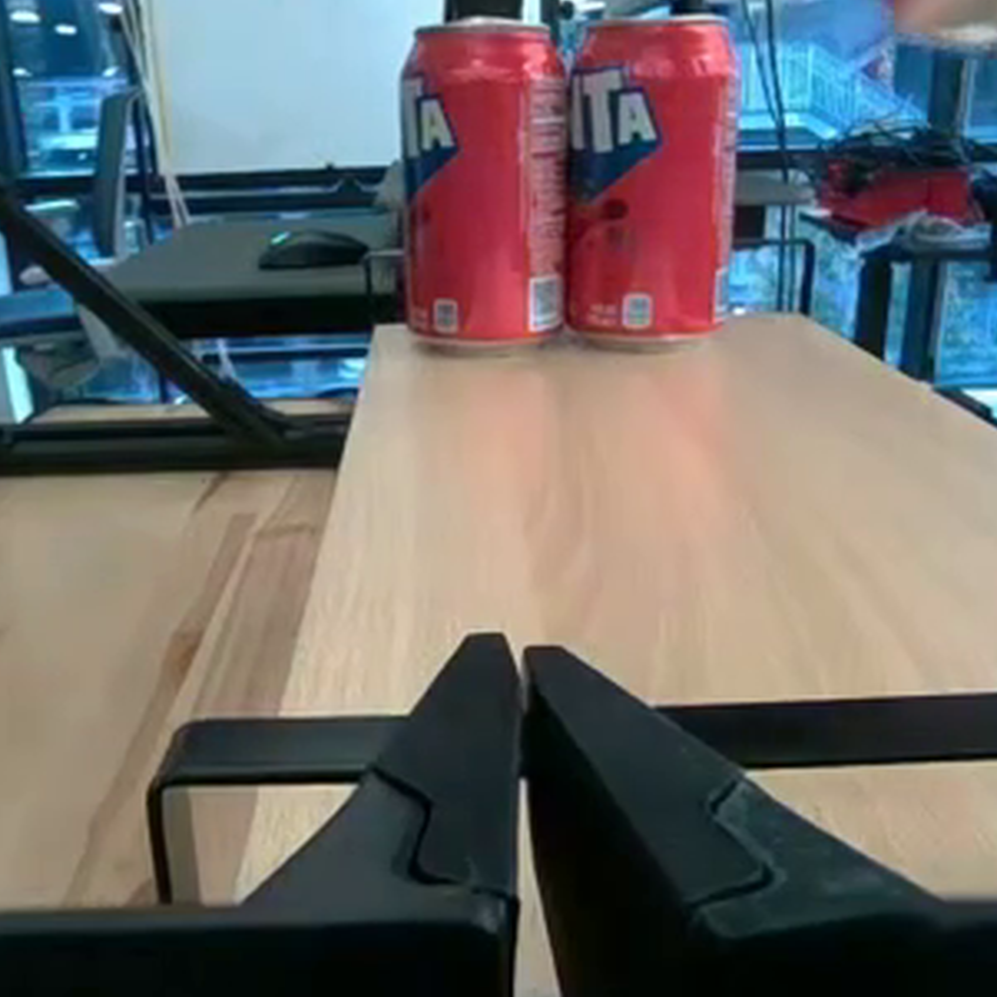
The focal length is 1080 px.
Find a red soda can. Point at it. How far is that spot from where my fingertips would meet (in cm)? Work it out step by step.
Where the fingertips would meet: pixel (540, 681), depth ≈ 10.9 cm
Red soda can: pixel (488, 67), depth ≈ 38.5 cm
Ahead = object depth - fingertip depth = 38.5 - 10.9 = 27.6 cm
Right of the fingertips ≈ 0.8 cm
Down from the fingertips ≈ -17.4 cm
Total distance = √(ahead² + right² + down²) = √(27.6² + 0.8² + (-17.4)²) = 32.6 cm
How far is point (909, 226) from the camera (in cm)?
207.7
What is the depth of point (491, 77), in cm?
38.6
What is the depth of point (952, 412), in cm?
33.8
